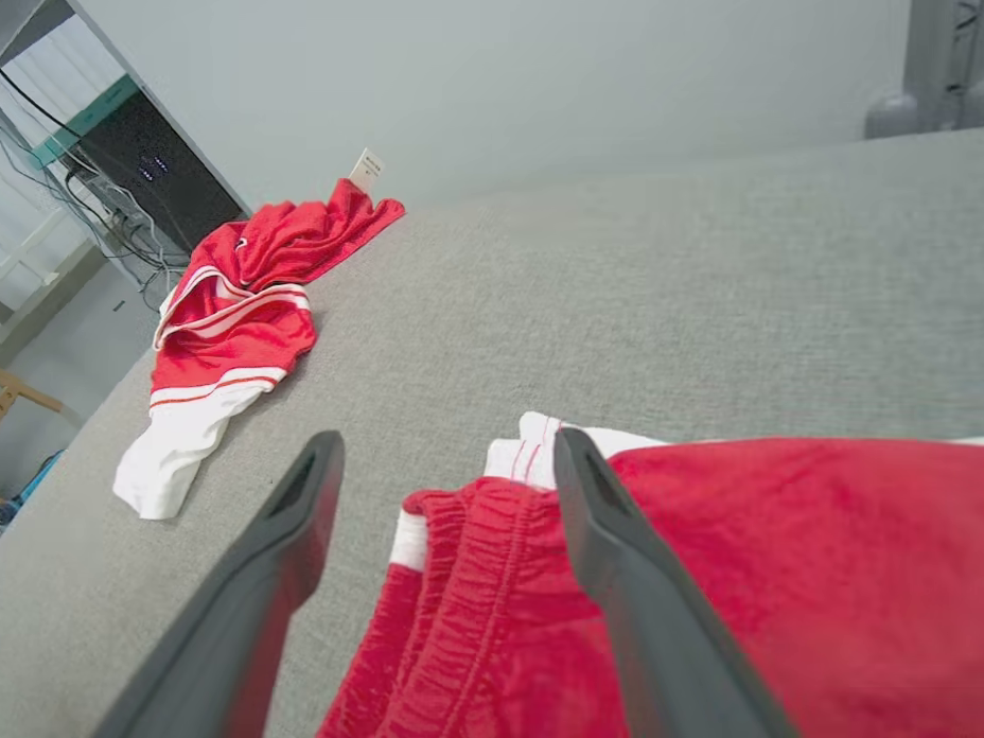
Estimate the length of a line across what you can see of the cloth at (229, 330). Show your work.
Real size ≈ 28.0 cm
Opposite edges: (117, 495), (318, 202)
Size in the image = sqrt((318 - 117)^2 + (495 - 202)^2) = 355 px
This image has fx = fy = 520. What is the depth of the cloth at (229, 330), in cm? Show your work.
Depth = focal length * real size / size in the image = 520 * 28.0 / 355 = 41.0 cm
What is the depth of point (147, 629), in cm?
26.7
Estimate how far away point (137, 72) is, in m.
0.819
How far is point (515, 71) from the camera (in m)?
0.569
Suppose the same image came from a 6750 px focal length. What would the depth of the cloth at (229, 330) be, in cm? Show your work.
Depth = focal length * real size / size in the image = 6750 * 28.0 / 355 = 532.4 cm
